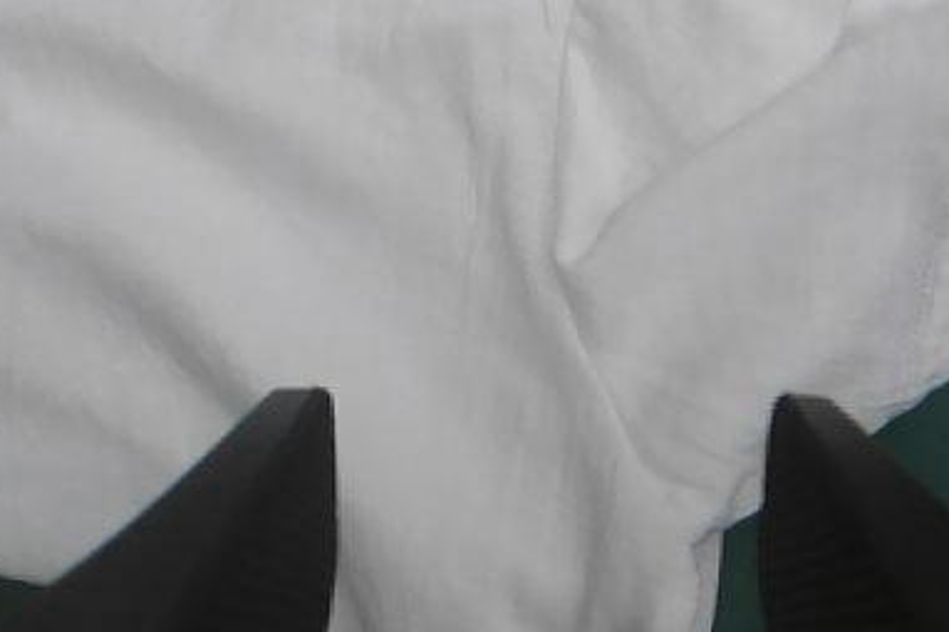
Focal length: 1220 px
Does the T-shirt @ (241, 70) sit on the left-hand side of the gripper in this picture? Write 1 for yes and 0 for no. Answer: 1
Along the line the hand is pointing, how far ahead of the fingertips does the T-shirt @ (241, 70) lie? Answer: Still 6.9 inches.
